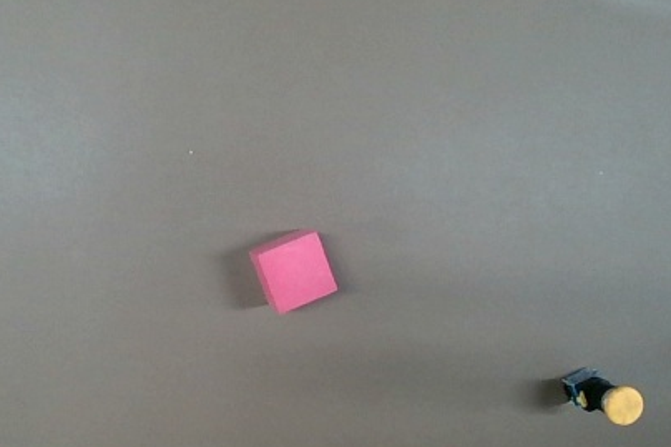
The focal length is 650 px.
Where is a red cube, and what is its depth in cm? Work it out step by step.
Position in the image: (293, 266)
Edge pixels: (281, 238), (307, 303)
Span in pixels = √((307 - 281)² + (303 - 238)²) = 70 px
Real span ≈ 6.4 cm
Depth = focal length · real span / span in pixels = 650 · 6.4 / 70 = 59.4 cm
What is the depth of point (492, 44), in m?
0.651
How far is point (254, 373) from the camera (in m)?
0.656
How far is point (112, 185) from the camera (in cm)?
62.3
